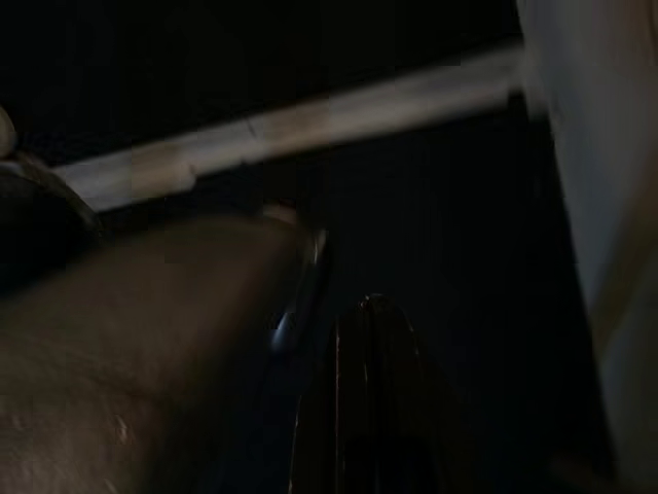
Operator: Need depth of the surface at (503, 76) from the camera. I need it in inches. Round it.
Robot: 23 inches
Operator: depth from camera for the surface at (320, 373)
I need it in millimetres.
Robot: 80 millimetres
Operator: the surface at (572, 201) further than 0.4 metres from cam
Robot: yes
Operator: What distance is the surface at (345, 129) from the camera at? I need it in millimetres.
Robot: 591 millimetres
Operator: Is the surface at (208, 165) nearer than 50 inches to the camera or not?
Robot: yes
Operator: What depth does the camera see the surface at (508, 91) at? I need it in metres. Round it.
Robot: 0.57 metres
